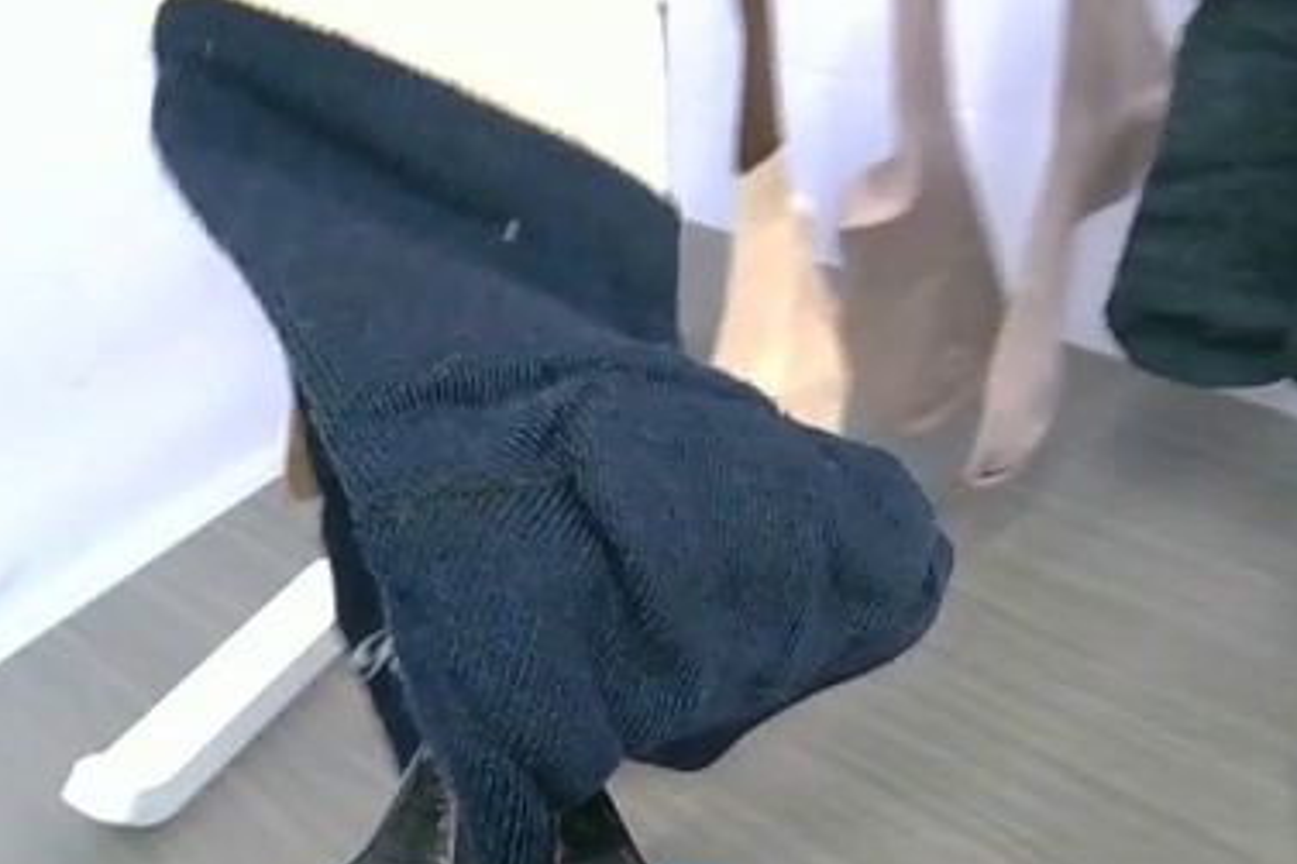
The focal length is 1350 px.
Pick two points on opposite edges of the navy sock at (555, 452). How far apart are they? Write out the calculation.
True span ~ 8.4 cm
Edges: (291, 19), (732, 742)
Span in pixels = sqrt((732 - 291)**2 + (742 - 19)**2) = 847 px
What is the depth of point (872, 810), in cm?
46.8
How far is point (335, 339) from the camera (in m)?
0.12
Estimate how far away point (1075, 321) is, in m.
0.64
